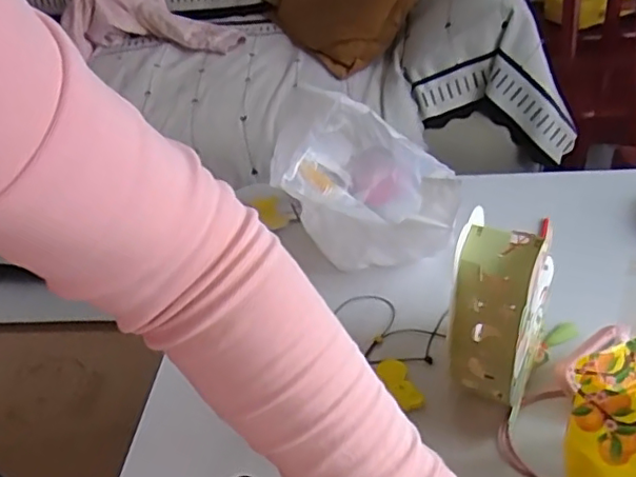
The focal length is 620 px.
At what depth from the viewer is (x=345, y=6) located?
147.4cm

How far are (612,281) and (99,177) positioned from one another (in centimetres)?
78.2

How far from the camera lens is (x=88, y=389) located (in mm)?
1409

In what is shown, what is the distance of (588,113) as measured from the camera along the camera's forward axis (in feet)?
4.314

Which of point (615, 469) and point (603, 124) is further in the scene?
point (603, 124)

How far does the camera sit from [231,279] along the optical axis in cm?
31.1

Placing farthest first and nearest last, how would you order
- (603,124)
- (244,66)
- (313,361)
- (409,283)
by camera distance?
(244,66) → (603,124) → (409,283) → (313,361)

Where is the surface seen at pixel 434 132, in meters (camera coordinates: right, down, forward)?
(0.243, -0.222, 1.284)

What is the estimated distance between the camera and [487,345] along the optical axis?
1.703 ft

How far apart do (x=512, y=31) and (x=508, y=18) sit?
26 millimetres

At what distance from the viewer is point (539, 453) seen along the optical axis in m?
0.539

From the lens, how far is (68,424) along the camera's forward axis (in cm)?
137.6

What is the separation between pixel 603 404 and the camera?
31.8 cm

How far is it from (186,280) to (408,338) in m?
0.417

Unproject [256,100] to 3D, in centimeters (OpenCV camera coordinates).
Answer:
(-13.6, -30.7, 139.8)

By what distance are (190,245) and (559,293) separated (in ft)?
2.453

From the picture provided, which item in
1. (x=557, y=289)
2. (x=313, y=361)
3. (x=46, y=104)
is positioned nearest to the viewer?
(x=46, y=104)

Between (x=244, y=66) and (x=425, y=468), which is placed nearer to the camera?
(x=425, y=468)

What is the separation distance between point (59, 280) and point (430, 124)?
1.078 meters

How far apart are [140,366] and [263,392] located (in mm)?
1181

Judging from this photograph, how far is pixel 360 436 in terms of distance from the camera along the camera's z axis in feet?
1.050

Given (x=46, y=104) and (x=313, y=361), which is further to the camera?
(x=313, y=361)

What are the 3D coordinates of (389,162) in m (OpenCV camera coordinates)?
(0.093, -0.099, 0.807)
